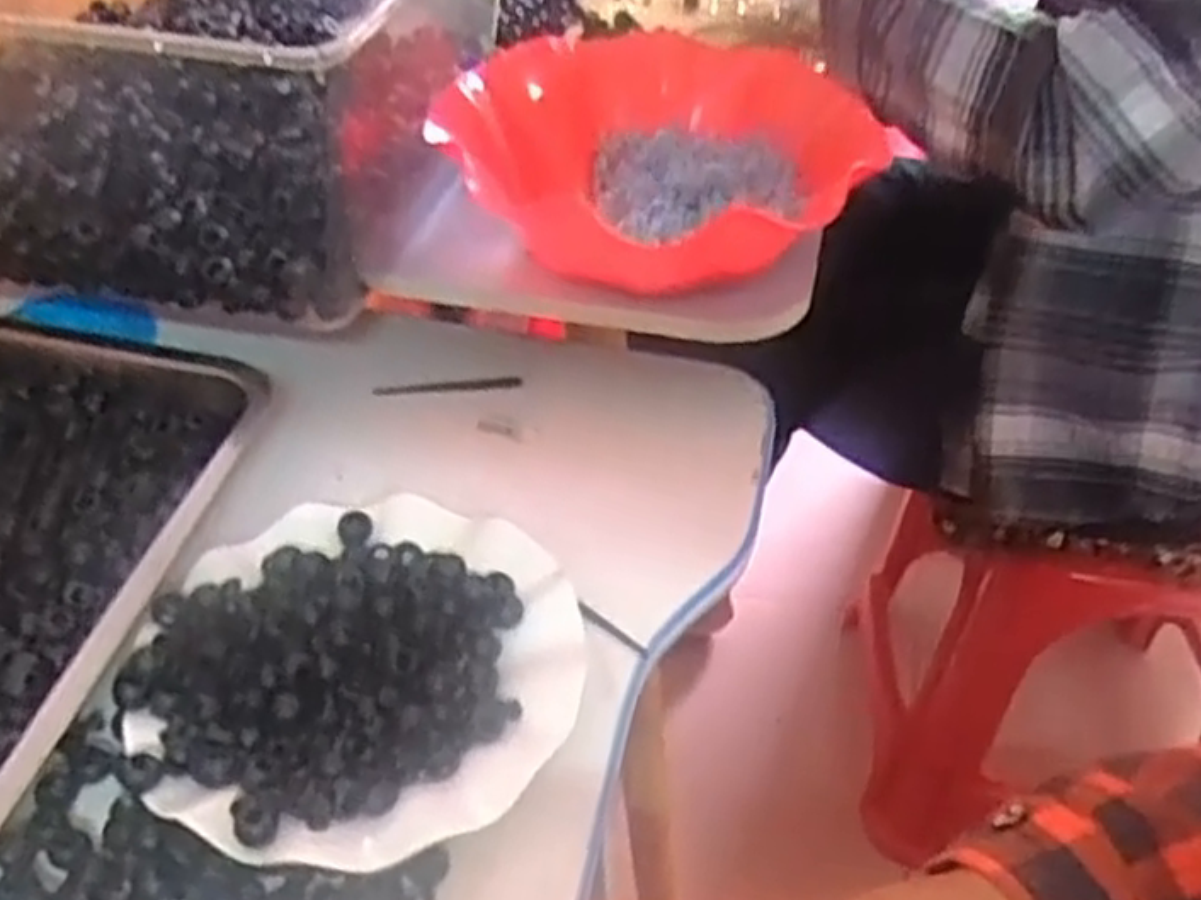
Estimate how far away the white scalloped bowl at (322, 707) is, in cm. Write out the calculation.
Endpoints: (114, 684), (583, 684)
Physical size ≈ 19.9 cm
Apparent size = 583 - 114 = 469 px
Focal length ≈ 1180 px
Distance = focal length · physical size / apparent size = 1180 · 19.9 / 469 = 50.1 cm
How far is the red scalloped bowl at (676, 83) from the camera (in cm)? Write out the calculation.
Endpoints: (425, 137), (891, 137)
Physical size ≈ 24.9 cm
Apparent size = 891 - 425 = 466 px
Distance = focal length · physical size / apparent size = 1180 · 24.9 / 466 = 63.1 cm
